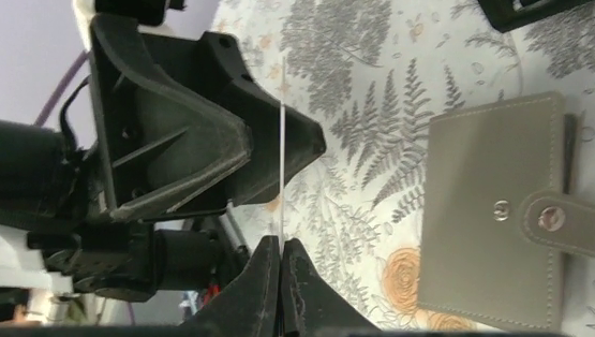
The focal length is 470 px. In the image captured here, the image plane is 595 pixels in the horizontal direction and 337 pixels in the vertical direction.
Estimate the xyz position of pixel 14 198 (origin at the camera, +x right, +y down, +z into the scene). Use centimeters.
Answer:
(-16.3, 1.7, 26.1)

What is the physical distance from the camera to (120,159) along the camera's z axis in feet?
0.667

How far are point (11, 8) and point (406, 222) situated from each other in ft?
1.782

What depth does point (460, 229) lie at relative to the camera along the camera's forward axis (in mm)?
230

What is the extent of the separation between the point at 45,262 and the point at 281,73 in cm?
26.0

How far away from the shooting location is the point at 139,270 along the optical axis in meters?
0.407

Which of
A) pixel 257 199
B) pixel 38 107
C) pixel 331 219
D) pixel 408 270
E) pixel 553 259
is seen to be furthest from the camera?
pixel 38 107

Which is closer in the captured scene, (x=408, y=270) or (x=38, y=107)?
(x=408, y=270)

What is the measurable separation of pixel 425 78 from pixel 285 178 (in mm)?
135

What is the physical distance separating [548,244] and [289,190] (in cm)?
24.5

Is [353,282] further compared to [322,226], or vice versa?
[322,226]

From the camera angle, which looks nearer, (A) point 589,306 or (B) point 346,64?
(A) point 589,306

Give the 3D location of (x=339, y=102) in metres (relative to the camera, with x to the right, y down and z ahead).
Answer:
(0.032, -0.051, 0.362)

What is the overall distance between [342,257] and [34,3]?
499mm

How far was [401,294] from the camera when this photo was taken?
0.917 feet

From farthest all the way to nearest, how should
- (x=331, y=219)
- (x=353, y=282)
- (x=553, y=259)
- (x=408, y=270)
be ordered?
(x=331, y=219) > (x=353, y=282) > (x=408, y=270) > (x=553, y=259)

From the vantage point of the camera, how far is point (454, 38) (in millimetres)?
279

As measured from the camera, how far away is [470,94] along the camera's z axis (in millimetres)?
263

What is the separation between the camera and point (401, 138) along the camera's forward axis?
0.301m

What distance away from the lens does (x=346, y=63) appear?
14.23 inches

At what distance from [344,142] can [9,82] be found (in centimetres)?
48.6

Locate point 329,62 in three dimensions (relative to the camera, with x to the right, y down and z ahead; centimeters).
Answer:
(2.6, -8.5, 38.2)

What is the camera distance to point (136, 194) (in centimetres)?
20.6
